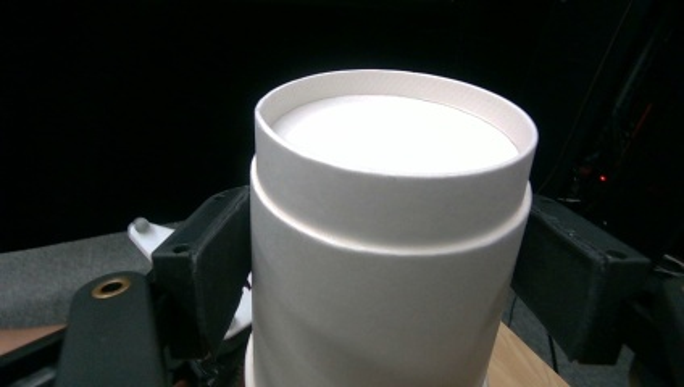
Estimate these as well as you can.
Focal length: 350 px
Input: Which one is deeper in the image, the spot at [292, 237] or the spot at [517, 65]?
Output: spot at [517, 65]
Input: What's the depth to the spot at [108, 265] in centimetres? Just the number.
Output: 139
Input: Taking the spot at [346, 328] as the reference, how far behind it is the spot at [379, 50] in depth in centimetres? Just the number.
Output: 113
